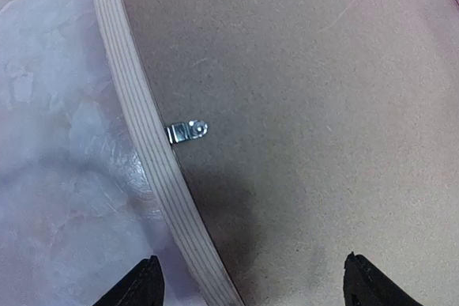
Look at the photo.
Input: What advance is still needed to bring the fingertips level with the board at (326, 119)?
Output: 0.07 metres ahead.
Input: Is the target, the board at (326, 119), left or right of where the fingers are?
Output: Right for the board at (326, 119).
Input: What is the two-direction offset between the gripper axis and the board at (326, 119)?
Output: Shift 0.04 metres right and 0.03 metres up.
